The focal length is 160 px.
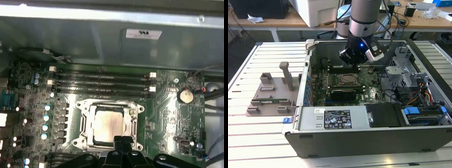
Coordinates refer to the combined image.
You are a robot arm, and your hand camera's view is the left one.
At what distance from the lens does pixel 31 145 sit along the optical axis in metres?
0.237

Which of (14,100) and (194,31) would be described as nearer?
(194,31)

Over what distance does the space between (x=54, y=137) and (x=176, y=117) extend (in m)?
0.186

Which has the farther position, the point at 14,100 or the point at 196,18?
the point at 14,100

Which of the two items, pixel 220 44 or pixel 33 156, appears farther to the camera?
pixel 33 156

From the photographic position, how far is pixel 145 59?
0.216 metres

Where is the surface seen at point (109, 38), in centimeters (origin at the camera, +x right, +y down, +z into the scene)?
(-0.2, -4.4, 15.4)

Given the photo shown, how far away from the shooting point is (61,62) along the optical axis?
0.253 meters

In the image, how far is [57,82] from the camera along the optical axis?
243mm

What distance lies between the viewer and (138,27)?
131 mm

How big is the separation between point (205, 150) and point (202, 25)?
0.671 ft

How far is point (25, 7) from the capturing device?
10.3 centimetres

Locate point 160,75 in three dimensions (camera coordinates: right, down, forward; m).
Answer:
(0.077, -0.014, 0.249)

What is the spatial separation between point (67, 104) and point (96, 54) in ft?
0.296

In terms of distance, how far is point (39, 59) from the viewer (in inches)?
9.59

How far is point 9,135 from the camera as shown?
0.232 metres

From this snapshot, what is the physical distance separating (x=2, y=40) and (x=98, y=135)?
17.0cm
